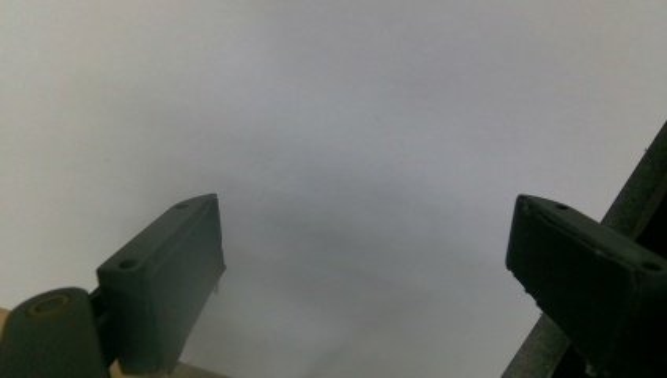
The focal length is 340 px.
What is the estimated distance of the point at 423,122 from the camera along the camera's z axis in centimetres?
19.2

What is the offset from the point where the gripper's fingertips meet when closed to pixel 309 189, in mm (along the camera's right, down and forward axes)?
(-22, -6, 80)

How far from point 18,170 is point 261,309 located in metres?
0.146

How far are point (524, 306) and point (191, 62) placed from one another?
0.830 ft

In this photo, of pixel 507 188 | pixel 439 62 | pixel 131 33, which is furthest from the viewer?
pixel 507 188

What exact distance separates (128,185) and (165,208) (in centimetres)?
2.2

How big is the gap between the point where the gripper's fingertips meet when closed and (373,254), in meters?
0.102

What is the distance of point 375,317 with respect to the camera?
0.218m

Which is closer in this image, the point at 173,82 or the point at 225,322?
the point at 173,82

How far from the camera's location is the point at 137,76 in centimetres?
16.8

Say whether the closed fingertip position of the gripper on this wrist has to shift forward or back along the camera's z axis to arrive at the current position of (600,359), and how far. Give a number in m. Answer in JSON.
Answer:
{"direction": "back", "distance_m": 0.044}

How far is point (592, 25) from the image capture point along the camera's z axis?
192 millimetres

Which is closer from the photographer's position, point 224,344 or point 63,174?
point 63,174

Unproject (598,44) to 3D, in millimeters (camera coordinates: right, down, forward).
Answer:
(153, -83, 195)

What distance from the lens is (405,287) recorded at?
8.49 inches

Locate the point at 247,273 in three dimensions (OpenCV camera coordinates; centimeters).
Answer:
(-5.0, 4.9, 20.0)

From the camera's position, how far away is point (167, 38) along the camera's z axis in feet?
0.544

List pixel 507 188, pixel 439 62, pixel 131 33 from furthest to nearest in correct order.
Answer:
pixel 507 188 → pixel 439 62 → pixel 131 33

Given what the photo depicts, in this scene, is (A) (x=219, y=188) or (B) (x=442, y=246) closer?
(A) (x=219, y=188)

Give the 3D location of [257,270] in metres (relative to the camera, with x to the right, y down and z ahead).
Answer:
(-0.044, 0.048, 0.200)

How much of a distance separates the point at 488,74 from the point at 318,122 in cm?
9.9

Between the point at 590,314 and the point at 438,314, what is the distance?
16.5 centimetres

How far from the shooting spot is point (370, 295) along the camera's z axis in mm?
214

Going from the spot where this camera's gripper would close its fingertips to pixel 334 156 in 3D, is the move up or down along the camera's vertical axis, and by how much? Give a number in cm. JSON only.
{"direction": "up", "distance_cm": 2.4}

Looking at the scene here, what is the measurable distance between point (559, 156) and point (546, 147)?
11 millimetres

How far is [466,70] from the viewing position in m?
0.189

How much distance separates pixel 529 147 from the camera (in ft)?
0.669
